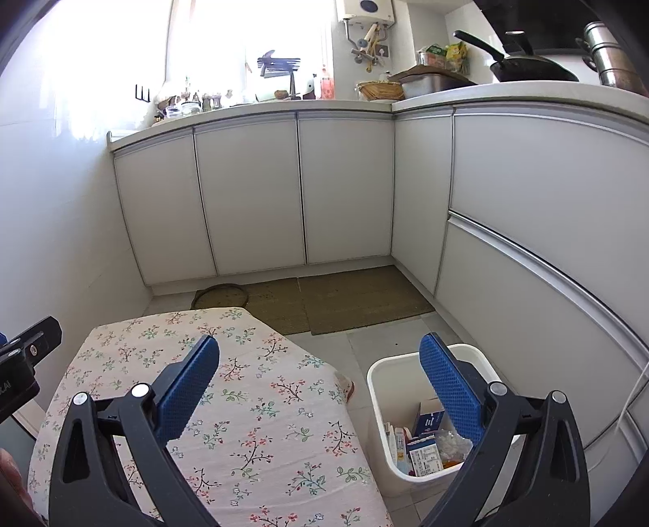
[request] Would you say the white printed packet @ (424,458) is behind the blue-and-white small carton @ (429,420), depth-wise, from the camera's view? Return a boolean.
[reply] false
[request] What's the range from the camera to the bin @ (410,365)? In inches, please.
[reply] 15.6
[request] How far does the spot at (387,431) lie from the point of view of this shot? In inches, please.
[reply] 14.9
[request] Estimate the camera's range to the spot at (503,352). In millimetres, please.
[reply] 486
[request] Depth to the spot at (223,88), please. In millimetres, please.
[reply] 1153
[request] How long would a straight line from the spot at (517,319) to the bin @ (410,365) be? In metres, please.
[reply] 0.314
